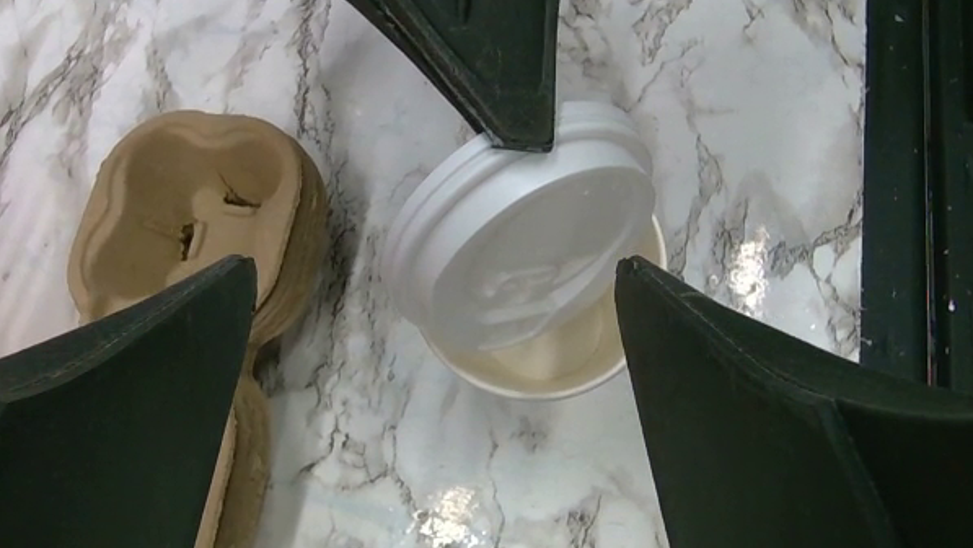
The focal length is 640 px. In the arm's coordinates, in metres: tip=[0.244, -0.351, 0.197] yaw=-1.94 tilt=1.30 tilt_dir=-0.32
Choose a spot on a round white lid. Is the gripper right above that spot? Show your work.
Round white lid: pixel (509, 242)
Going straight down, the gripper lands at: (453, 304)
Offset right in the image ≈ 0.016 m
Offset up in the image ≈ 0.014 m
Image right, in the arm's axes = (cos(yaw), sin(yaw)) = (cos(-1.94), sin(-1.94)) = (-0.361, -0.933)
Image up, in the arm's axes = (-sin(yaw), cos(yaw)) = (0.933, -0.361)
Move = offset right * image right + offset up * image up = 0.016 * (-0.361, -0.933) + 0.014 * (0.933, -0.361) = (0.007, -0.020) m
New position = tip + move = (0.244, -0.351) + (0.007, -0.020) = (0.251, -0.371) m
Length of the move = sqrt(0.007^2 + (-0.020)^2) = 0.021 m
Lined up (within 0.02 m)? 0.021 >= 0.02, so no
